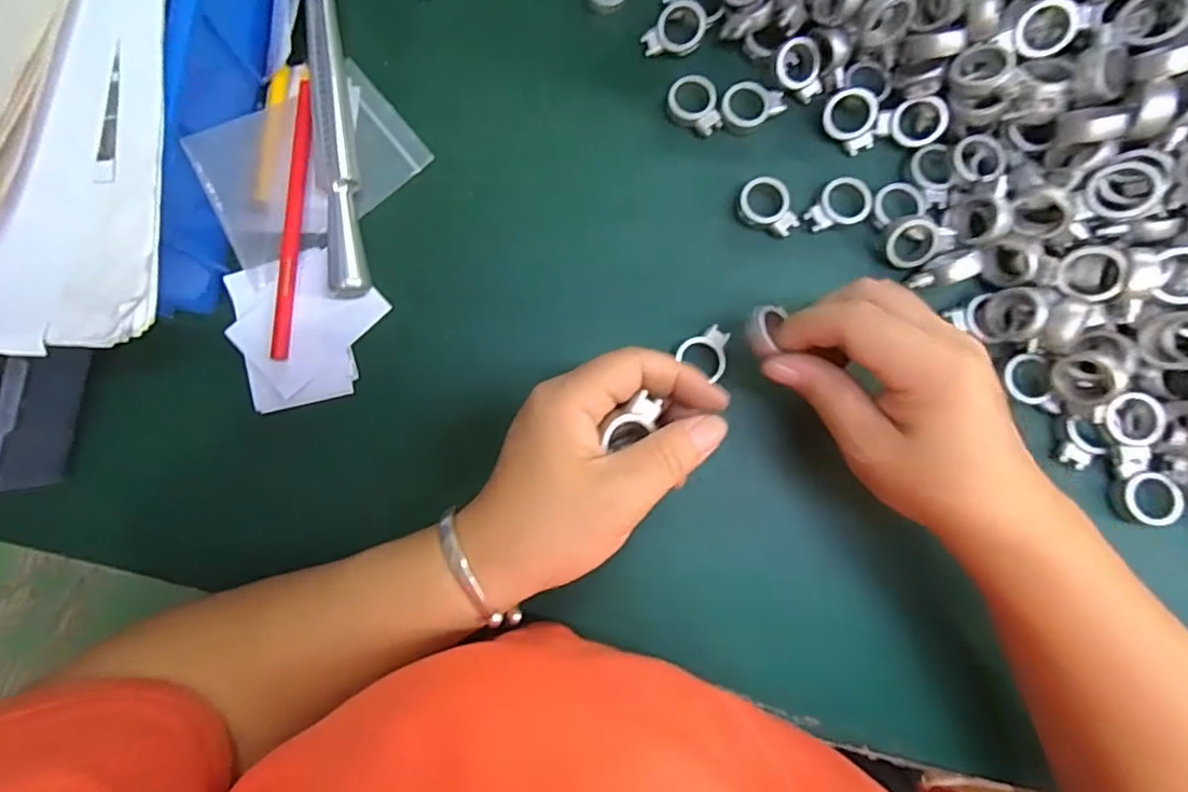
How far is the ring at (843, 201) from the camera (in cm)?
32.0
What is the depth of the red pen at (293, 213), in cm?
33.0
